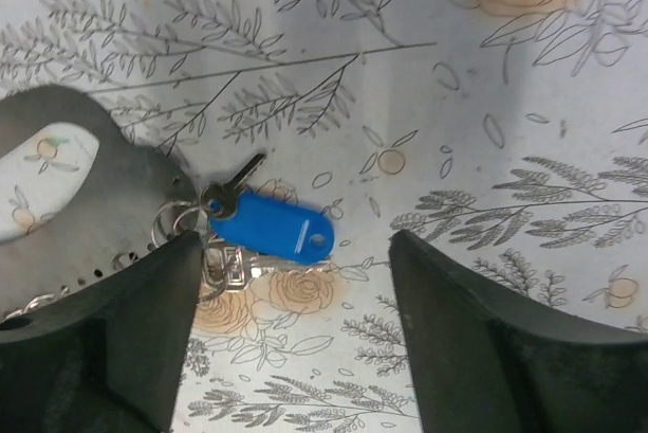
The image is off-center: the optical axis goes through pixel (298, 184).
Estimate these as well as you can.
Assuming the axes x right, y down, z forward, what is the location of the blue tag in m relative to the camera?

(-0.006, 0.017, 0.170)

